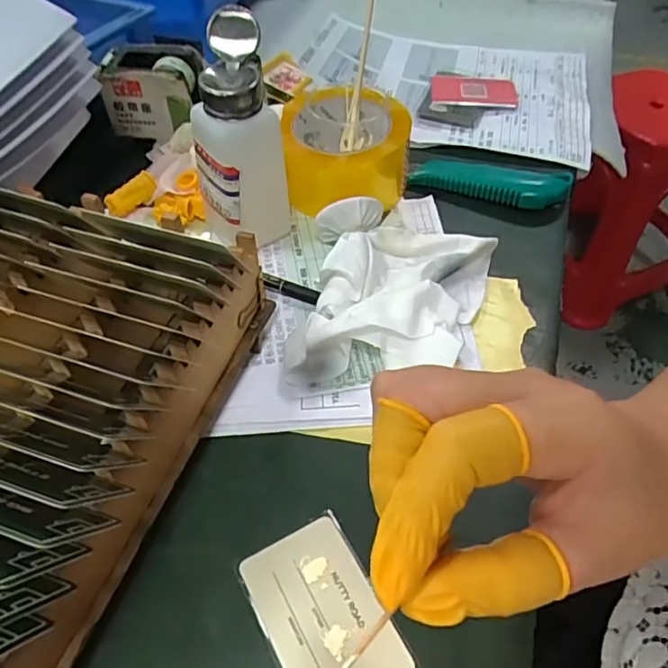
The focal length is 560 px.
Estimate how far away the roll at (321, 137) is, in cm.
46.6
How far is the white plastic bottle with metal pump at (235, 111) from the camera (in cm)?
39.3
